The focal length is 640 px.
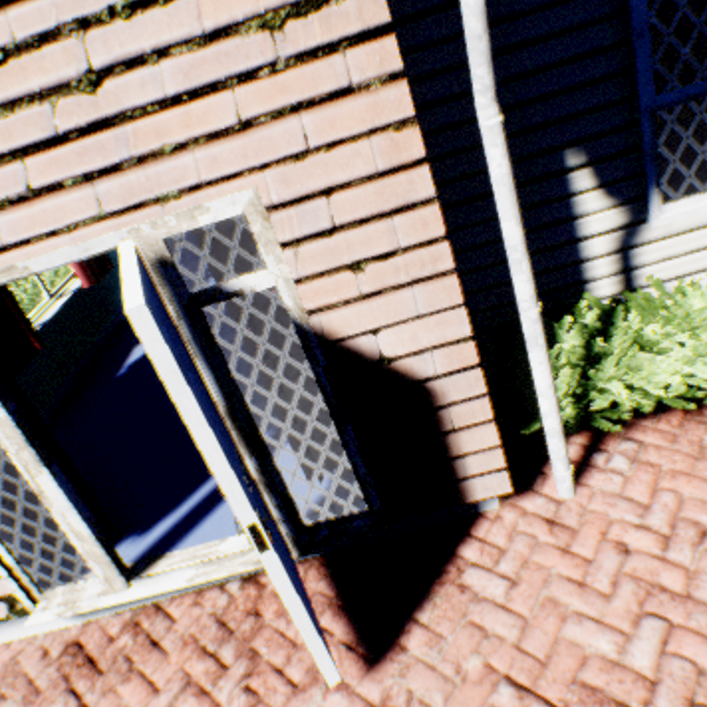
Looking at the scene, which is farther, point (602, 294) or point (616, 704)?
point (602, 294)

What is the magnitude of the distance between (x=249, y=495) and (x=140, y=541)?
230cm

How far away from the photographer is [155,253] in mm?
3174

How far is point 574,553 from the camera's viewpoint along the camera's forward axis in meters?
3.67

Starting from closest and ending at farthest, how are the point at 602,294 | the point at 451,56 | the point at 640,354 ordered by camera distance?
the point at 451,56
the point at 640,354
the point at 602,294

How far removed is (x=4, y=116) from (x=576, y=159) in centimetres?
327

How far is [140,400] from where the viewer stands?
6739 millimetres

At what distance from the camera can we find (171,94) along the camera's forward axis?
282 cm

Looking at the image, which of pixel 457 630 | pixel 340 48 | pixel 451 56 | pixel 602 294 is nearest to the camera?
pixel 340 48

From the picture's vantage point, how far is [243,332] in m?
3.85

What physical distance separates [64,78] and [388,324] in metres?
1.88

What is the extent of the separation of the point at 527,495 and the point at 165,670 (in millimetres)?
2514

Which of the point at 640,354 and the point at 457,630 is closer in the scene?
the point at 457,630

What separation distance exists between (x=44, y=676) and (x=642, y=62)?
17.9 ft

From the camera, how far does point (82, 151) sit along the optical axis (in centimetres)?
294

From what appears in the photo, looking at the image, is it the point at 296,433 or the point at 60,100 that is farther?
the point at 296,433

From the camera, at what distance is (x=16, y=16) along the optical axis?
267 cm

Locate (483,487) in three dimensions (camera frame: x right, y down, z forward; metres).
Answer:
(0.82, 0.83, 3.95)

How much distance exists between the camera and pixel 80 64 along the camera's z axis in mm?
2760

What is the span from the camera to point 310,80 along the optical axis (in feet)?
9.17

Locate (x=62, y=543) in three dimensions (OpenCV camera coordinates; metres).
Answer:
(-2.06, 1.35, 4.64)

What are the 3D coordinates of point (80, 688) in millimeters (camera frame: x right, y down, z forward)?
(-1715, 2107, 4126)

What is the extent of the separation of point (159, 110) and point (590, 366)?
3.02 meters
